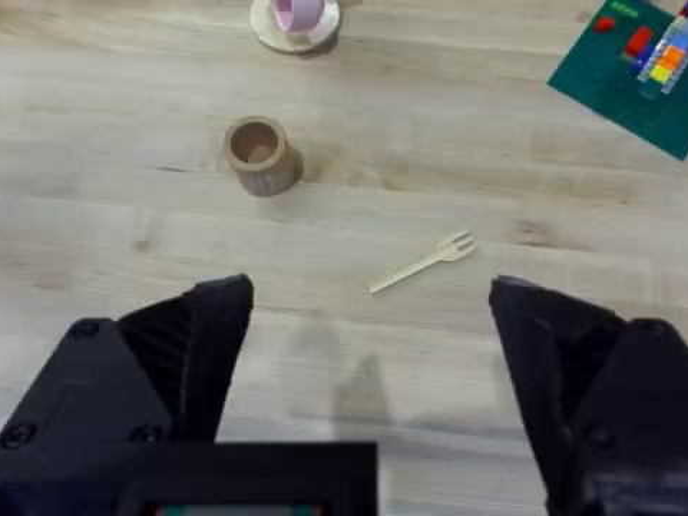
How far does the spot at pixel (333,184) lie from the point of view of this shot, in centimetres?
52.9 cm.

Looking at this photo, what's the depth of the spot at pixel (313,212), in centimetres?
52.0 cm.

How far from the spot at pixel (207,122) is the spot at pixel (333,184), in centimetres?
15.2 cm.

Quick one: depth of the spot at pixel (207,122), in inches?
21.9 in.

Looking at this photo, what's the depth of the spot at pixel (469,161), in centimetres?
52.9 cm.

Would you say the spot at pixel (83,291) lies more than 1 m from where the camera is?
Nope.

